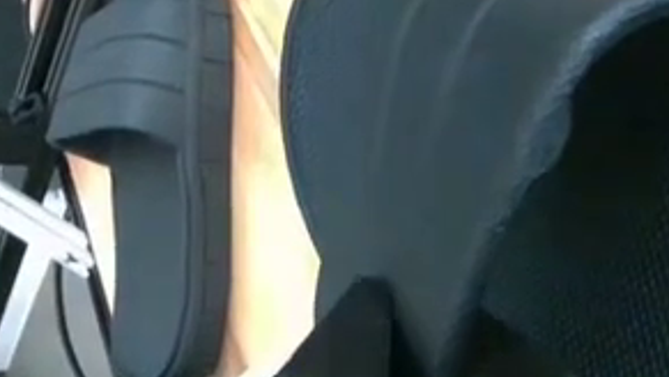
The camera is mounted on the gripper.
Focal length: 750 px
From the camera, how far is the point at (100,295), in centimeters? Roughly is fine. ~50 centimeters
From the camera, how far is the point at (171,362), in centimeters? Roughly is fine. ~34 centimeters
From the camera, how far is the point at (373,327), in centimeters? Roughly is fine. ~9 centimeters
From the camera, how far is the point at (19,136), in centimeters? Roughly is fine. ~54 centimeters
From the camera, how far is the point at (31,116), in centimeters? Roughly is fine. ~54 centimeters
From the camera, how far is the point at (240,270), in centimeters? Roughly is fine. ~35 centimeters
